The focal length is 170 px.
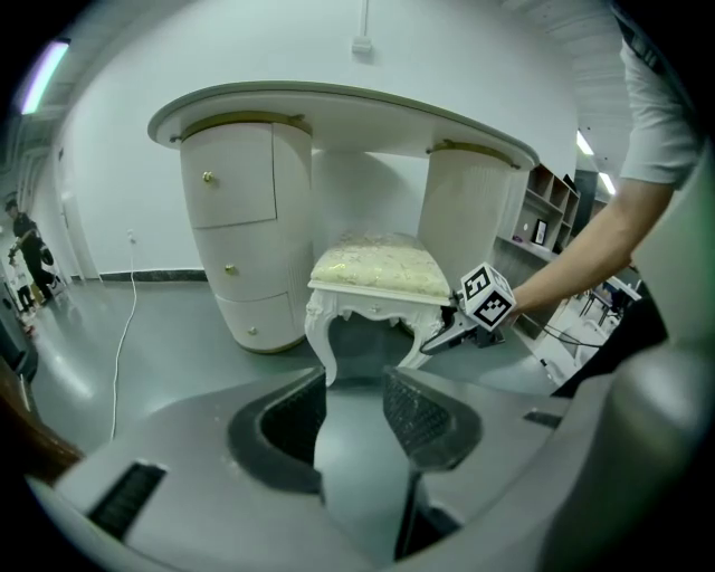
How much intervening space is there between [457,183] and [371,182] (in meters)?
0.466

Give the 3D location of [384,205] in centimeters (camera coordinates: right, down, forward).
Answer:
(14.3, -42.3, 82.1)

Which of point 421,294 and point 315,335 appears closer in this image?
point 421,294

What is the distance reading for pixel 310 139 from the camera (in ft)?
1.227

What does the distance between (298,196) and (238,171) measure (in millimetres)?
161

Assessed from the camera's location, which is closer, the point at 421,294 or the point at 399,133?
the point at 421,294

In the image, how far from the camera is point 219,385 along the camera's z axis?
0.429 meters

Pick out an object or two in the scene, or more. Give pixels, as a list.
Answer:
- stool (378, 267)
- table (335, 106)

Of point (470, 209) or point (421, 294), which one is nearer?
point (421, 294)

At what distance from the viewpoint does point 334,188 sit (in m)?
0.753

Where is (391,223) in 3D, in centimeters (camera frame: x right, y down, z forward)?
(18.7, -33.9, 87.8)

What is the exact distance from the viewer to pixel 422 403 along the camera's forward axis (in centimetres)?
7.1

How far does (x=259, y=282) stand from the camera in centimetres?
41.7

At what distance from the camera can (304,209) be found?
44.3 cm

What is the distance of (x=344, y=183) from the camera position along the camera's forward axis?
746mm

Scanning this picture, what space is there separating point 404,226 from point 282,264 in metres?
0.710

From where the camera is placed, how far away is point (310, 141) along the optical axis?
0.376 metres

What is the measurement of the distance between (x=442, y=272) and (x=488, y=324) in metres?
0.344
